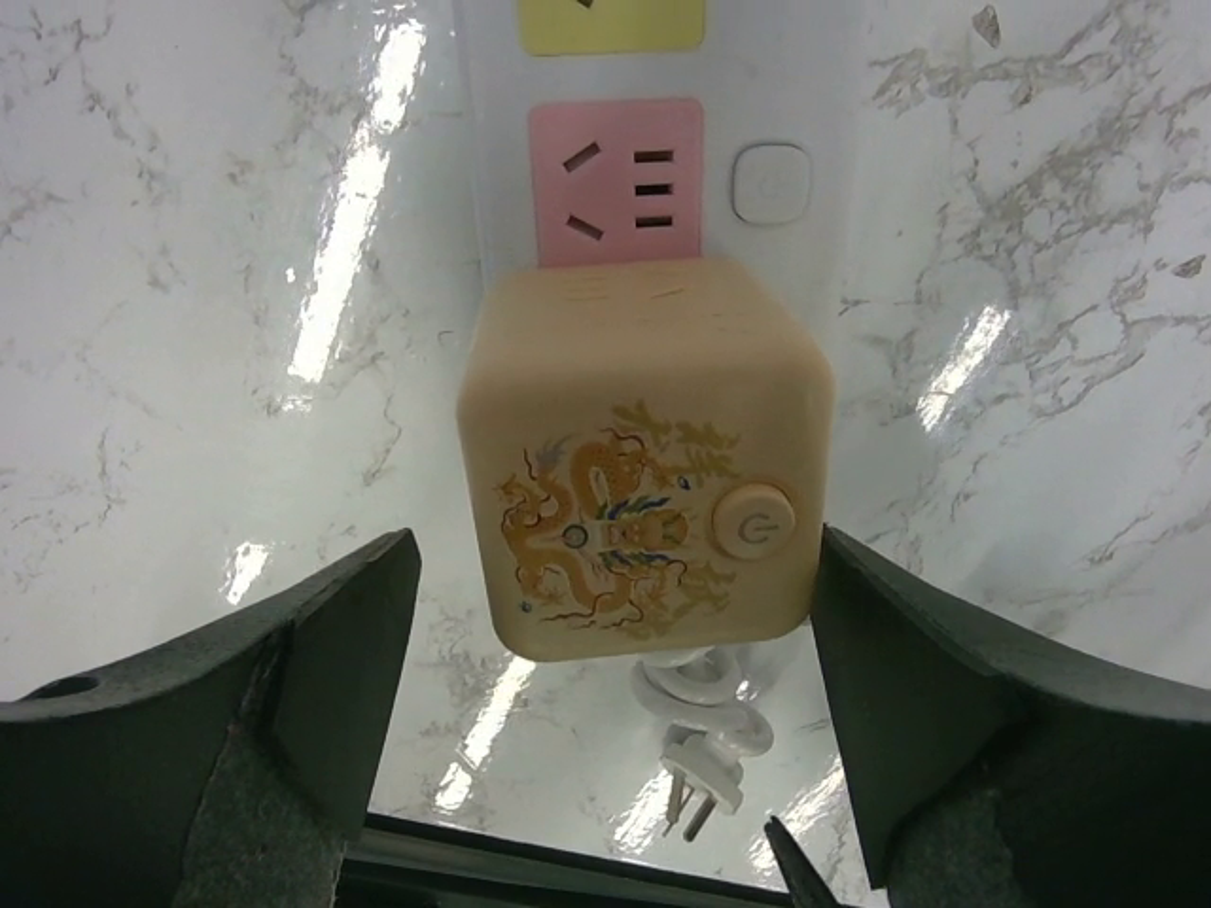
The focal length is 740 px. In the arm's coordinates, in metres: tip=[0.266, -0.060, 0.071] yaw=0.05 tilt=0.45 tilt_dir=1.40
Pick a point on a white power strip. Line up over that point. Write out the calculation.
White power strip: at (771, 70)
Spot straight below the gripper: (607, 549)
Error right in the picture ≈ 0.043 m
Error up in the picture ≈ 0.088 m
Picture right, in the arm's axes = (cos(yaw), sin(yaw)) = (cos(0.05), sin(0.05)) = (0.999, 0.050)
Picture up, in the arm's axes = (-sin(yaw), cos(yaw)) = (-0.050, 0.999)
Move = error right × picture right + error up × picture up = 0.043 × (0.999, 0.050) + 0.088 × (-0.050, 0.999) = (0.039, 0.090) m
New position = tip + move = (0.266, -0.060) + (0.039, 0.090) = (0.305, 0.030) m
Distance to move = √(0.039² + 0.090²) = 0.098 m
Lined up before the move (within 0.02 m)? 0.098 ≥ 0.02, so no
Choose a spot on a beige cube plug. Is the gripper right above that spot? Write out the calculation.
Beige cube plug: at (646, 405)
Spot straight below the gripper: (607, 549)
Error right in the picture ≈ 0.003 m
Error up in the picture ≈ 0.042 m
Picture right, in the arm's axes = (cos(yaw), sin(yaw)) = (cos(0.05), sin(0.05)) = (0.999, 0.050)
Picture up, in the arm's axes = (-sin(yaw), cos(yaw)) = (-0.050, 0.999)
Move = error right × picture right + error up × picture up = 0.003 × (0.999, 0.050) + 0.042 × (-0.050, 0.999) = (0.001, 0.042) m
New position = tip + move = (0.266, -0.060) + (0.001, 0.042) = (0.267, -0.018) m
Distance to move = √(0.001² + 0.042²) = 0.042 m
Lined up (within 0.02 m)? 0.042 ≥ 0.02, so no
